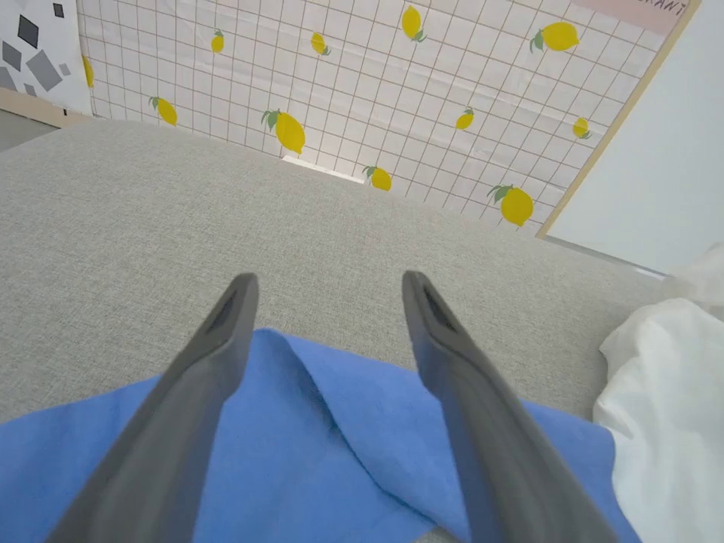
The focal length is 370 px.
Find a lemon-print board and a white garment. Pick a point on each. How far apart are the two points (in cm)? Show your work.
Lemon-print board: at (457, 100), depth ≈ 81.0 cm
White garment: at (688, 408), depth ≈ 21.6 cm
Gap in the image plane ≈ 44.8 cm
Depth gap = 81.0 - 21.6 = 59.4 cm
Total distance = sqrt(gap in the image plane^2 + depth gap^2) = sqrt(44.8^2 + 59.4^2) = 74.4 cm
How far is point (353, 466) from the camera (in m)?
0.183
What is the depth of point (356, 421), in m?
0.198
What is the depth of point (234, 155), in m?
0.436
